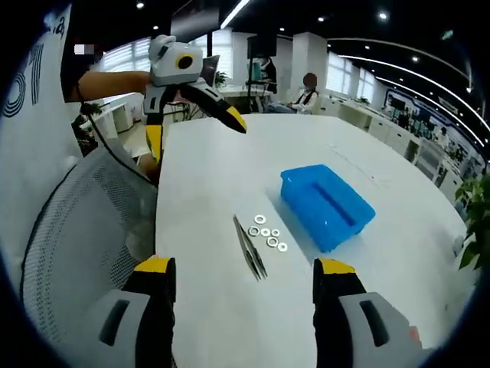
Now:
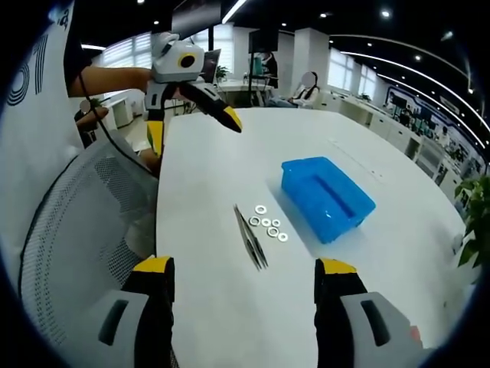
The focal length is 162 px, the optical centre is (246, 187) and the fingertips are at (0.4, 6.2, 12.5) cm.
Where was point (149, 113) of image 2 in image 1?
[148, 118]
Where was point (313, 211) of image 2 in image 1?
[312, 220]
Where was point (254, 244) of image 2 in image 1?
[253, 255]
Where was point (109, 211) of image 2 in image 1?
[108, 218]
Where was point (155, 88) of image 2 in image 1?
[153, 91]
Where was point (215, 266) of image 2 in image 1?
[215, 276]
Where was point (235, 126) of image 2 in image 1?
[239, 126]
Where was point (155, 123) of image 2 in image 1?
[153, 127]
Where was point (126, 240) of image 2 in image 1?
[127, 247]
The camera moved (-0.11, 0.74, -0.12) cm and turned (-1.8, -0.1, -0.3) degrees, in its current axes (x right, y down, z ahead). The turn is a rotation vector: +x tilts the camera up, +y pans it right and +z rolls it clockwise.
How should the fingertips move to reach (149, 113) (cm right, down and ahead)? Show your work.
Match in image 1: (148, 118)
Lens distortion: too large to triangulate
Estimated depth ≈ 17.6 cm
Right of the camera ≈ -13.2 cm
Down from the camera ≈ -10.1 cm
Offset = (right, down, depth) - fingertips = (-13.2, -10.1, 17.6) - (0.4, 6.2, 12.5) = (-13.6, -16.3, 5.1) cm
Between the fingers? no
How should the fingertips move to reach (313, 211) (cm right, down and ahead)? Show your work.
Match in image 1: (312, 220)
Lens distortion: small
Without the rotation = (312, 220) rotated by (1.8, 0.1, 0.3) degrees = (312, 215)
Disparity in y = 215 - 211 = 4 px, too small to triangulate
Estimated depth ≈ 23.8 cm
Right of the camera ≈ 10.6 cm
Down from the camera ≈ 3.7 cm
Offset = (right, down, depth) - fingertips = (10.6, 3.7, 23.8) - (0.4, 6.2, 12.5) = (10.2, -2.5, 11.3) cm
Between the fingers? no
